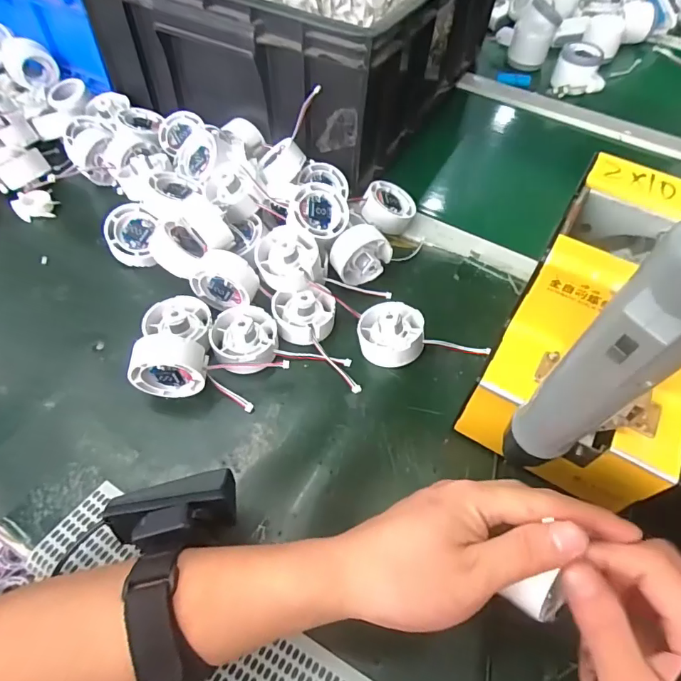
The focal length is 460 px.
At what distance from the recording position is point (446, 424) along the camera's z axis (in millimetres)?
362

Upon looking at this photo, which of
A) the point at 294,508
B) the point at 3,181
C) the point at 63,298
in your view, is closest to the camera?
the point at 294,508

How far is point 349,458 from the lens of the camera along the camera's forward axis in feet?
1.112

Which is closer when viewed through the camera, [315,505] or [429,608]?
[429,608]

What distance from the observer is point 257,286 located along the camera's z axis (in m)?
0.408

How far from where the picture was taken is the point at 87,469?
0.333m

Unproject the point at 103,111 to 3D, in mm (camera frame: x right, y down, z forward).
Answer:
(-279, -269, 545)

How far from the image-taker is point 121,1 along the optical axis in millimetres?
462

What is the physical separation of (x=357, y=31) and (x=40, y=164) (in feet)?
1.144

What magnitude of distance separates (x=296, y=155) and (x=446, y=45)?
296mm

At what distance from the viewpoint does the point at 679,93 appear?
90.1 centimetres

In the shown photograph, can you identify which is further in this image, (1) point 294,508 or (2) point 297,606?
(1) point 294,508

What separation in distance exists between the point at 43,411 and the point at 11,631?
0.226 m

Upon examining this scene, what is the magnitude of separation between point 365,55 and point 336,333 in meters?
0.237

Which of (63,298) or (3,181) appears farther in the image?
(3,181)

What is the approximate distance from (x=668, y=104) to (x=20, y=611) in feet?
4.005

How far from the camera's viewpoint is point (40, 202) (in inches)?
18.95

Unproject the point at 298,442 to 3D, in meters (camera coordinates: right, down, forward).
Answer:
(-0.031, 0.076, 0.343)

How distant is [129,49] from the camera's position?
504 mm

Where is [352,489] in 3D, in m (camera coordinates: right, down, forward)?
(0.009, 0.106, 0.328)

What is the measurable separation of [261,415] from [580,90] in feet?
2.194

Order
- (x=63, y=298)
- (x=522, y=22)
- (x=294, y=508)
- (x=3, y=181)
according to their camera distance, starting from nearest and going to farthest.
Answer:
(x=294, y=508), (x=63, y=298), (x=3, y=181), (x=522, y=22)

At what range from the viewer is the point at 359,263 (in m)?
0.427
